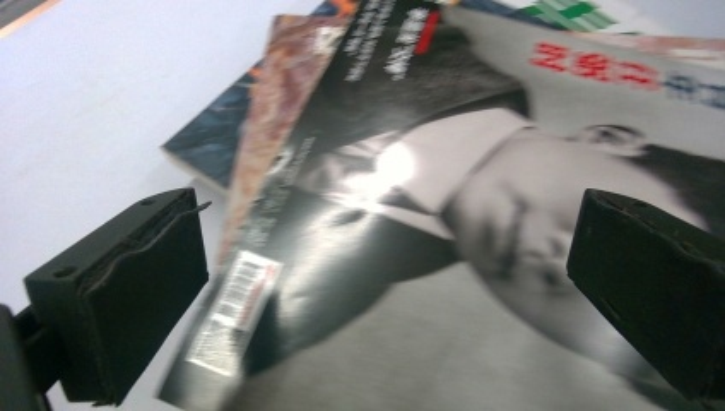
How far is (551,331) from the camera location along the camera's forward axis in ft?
0.413

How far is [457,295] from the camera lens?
131 millimetres

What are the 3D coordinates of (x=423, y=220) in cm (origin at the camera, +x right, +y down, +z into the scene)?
(2.4, 0.6, 14.4)

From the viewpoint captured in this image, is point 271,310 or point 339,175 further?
point 339,175

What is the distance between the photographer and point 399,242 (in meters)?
0.140

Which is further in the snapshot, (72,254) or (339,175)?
(339,175)

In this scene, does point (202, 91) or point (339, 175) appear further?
point (202, 91)

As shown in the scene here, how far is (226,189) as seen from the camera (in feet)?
0.510

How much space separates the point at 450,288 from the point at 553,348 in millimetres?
38

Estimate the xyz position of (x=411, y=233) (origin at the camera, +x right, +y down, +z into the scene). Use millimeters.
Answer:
(19, 11, 142)

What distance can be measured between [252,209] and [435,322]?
0.262 feet

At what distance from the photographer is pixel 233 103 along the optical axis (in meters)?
0.176

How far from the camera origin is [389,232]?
0.465 feet

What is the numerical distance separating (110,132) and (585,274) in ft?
0.745

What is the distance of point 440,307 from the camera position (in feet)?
0.424

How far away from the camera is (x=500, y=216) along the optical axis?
0.145 meters

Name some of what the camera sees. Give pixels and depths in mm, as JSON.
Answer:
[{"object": "top magazine", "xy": [445, 225], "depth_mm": 143}]
